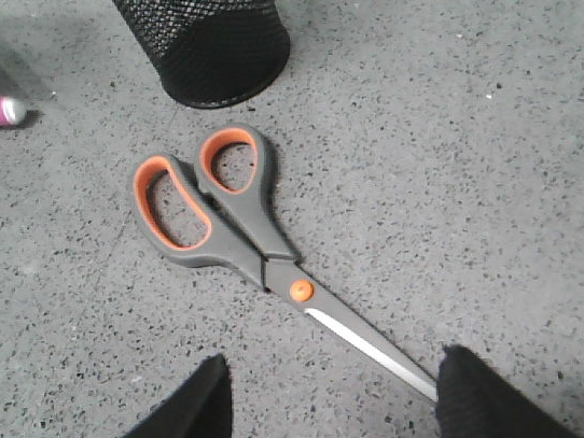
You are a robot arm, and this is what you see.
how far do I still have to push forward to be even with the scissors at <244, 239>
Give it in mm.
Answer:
140 millimetres.
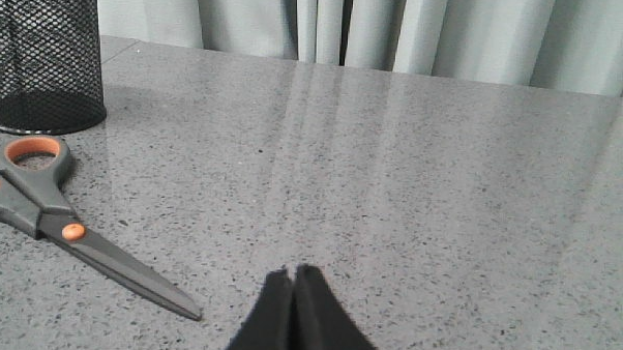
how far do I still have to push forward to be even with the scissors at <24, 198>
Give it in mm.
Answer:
145 millimetres.
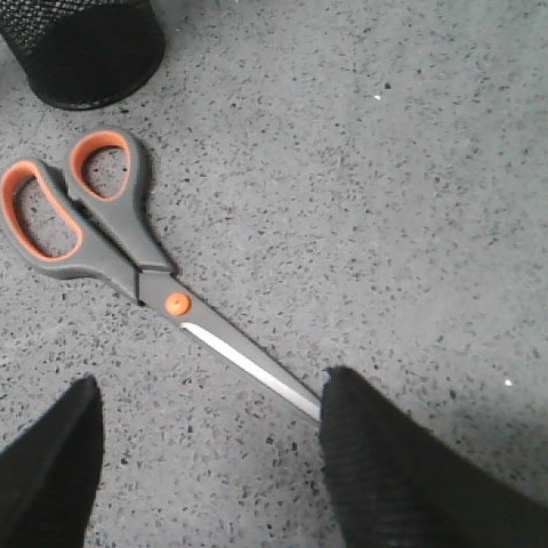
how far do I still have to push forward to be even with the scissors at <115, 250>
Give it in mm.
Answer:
138 millimetres.
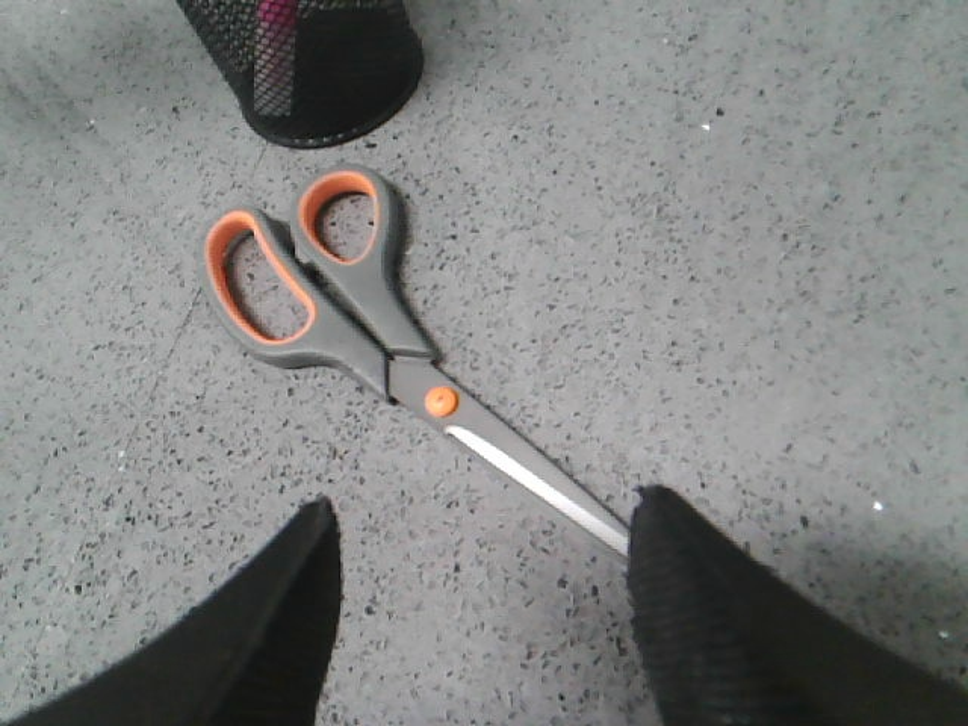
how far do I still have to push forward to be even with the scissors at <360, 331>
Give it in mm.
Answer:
139 millimetres.
